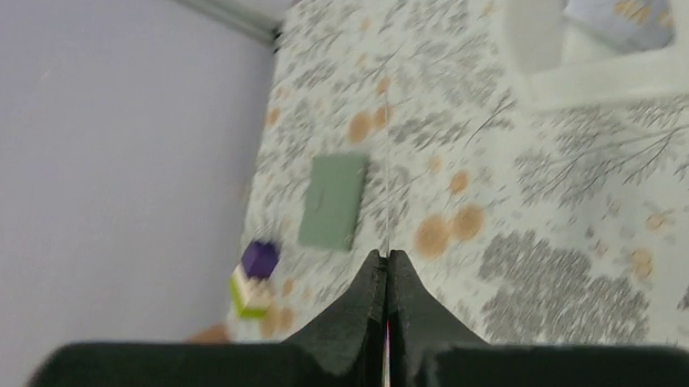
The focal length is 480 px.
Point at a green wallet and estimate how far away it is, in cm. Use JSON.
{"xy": [338, 170], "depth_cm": 52.6}
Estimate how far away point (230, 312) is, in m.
0.68
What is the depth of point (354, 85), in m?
0.57
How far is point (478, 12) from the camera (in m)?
0.45
